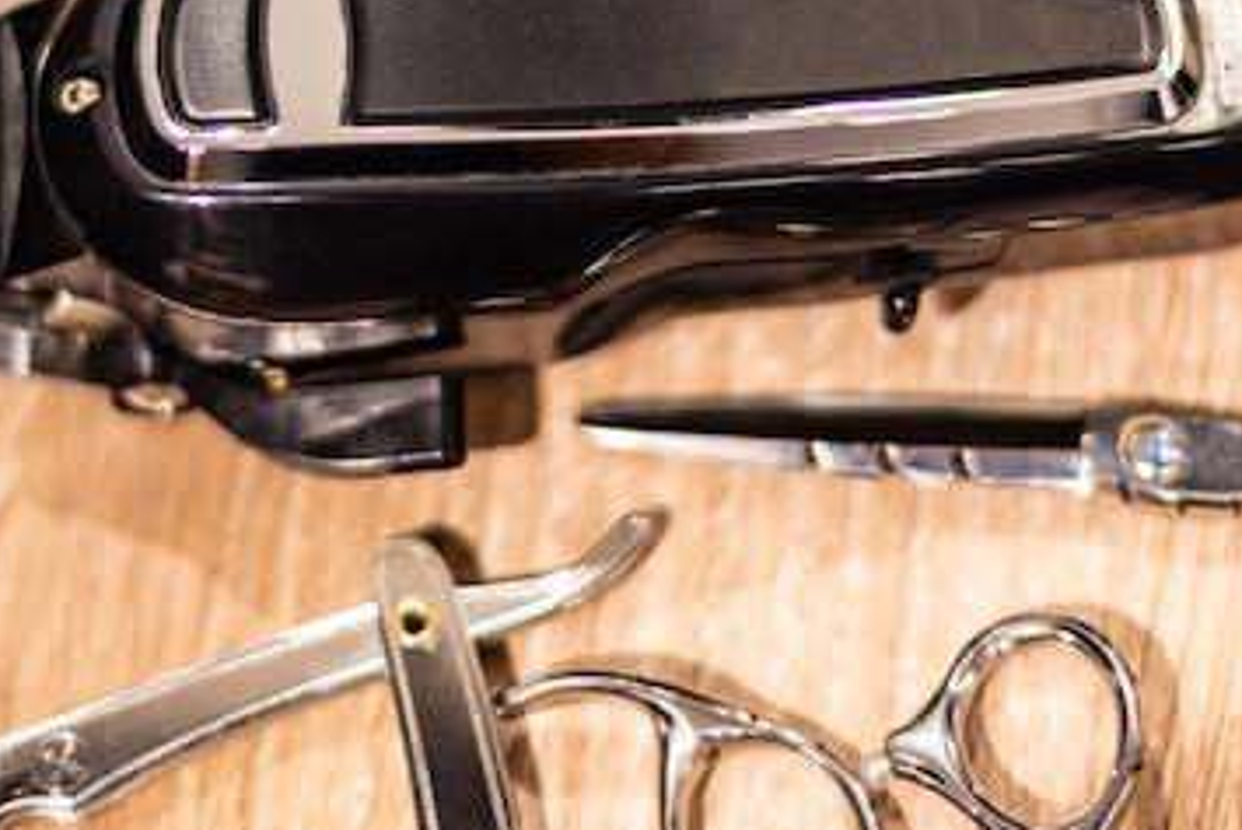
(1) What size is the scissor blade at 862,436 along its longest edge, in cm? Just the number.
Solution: 6
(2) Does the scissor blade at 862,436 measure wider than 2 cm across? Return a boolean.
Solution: false
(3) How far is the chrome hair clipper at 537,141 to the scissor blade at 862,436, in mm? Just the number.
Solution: 66
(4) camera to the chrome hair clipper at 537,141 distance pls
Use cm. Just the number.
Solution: 36
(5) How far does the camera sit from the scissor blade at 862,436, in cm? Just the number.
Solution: 40
